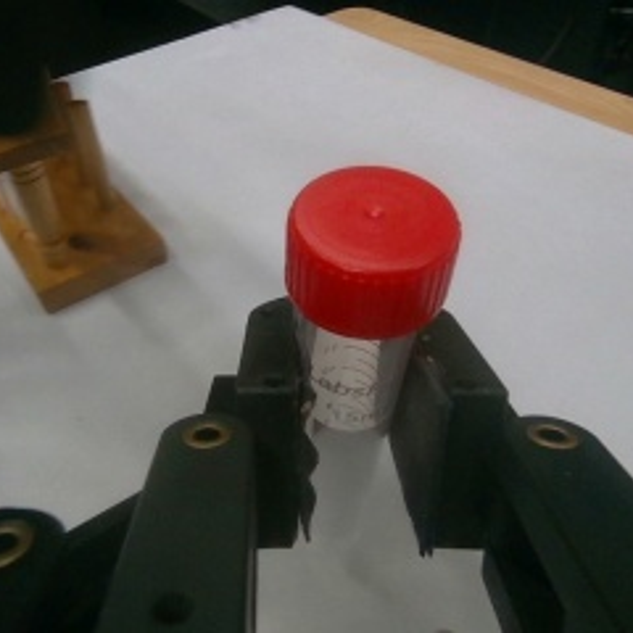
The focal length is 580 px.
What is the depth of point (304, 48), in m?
0.501
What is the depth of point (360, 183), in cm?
6.3
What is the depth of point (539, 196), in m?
0.332
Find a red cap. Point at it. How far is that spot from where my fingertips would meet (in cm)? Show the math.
Where the fingertips would meet: at (334, 349), depth ≈ 11.2 cm
Red cap: at (373, 225), depth ≈ 5.7 cm
Ahead = object depth − fingertip depth = 5.7 − 11.2 = -5.5 cm
Right of the fingertips ≈ 0.0 cm
Down from the fingertips ≈ -1.6 cm
Straight-line distance = √(ahead² + right² + down²) = √((-5.5)² + 0.0² + (-1.6)²) = 5.7 cm
